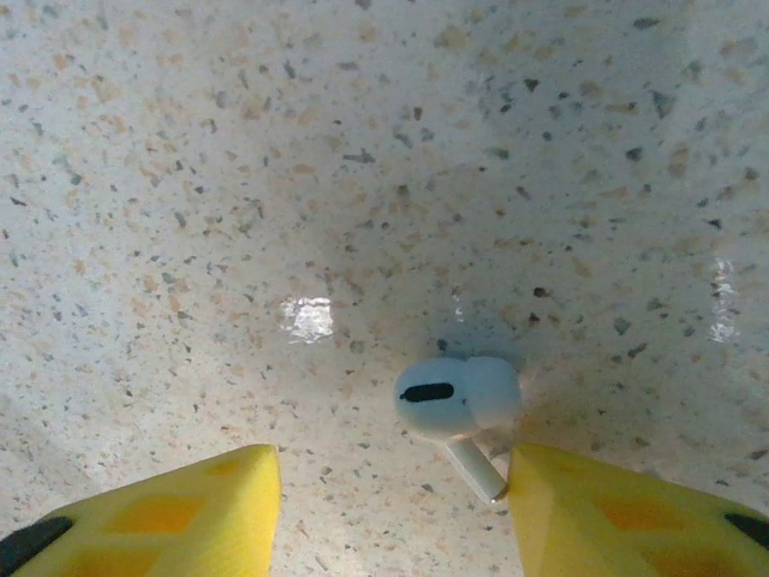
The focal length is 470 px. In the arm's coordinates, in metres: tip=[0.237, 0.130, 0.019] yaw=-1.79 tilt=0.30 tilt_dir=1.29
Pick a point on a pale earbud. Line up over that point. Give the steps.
Pale earbud: pixel (457, 396)
Going straight down, the gripper lands at: (407, 431)
Gap right in the picture: about 0.011 m
Gap up in the picture: about 0.020 m
Picture right, in the arm's axes = (cos(yaw), sin(yaw)) = (cos(-1.79), sin(-1.79)) = (-0.217, -0.976)
Picture up, in the arm's axes = (-sin(yaw), cos(yaw)) = (0.976, -0.217)
Move = gap right * picture right + gap up * picture up = 0.011 * (-0.217, -0.976) + 0.020 * (0.976, -0.217) = (0.017, -0.015) m
Goal = tip + move = (0.237, 0.130) + (0.017, -0.015) = (0.254, 0.115) m
Distance to move = sqrt(0.017^2 + (-0.015)^2) = 0.023 m
Lined up before the move (within 0.02 m)? 0.023 >= 0.02, so no
